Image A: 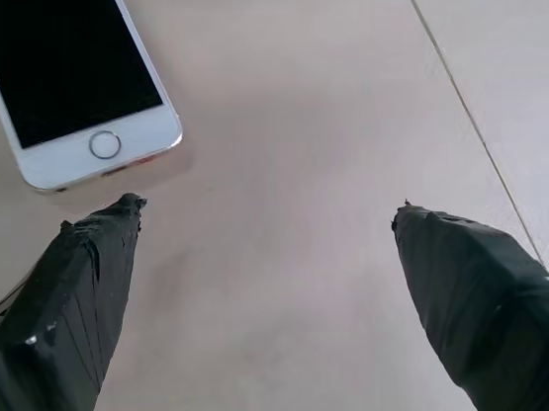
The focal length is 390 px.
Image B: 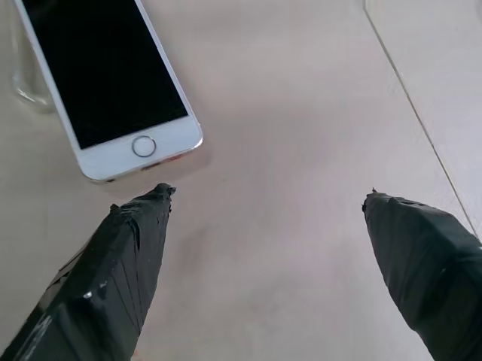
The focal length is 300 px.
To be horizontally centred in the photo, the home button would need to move right.
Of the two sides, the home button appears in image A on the left.
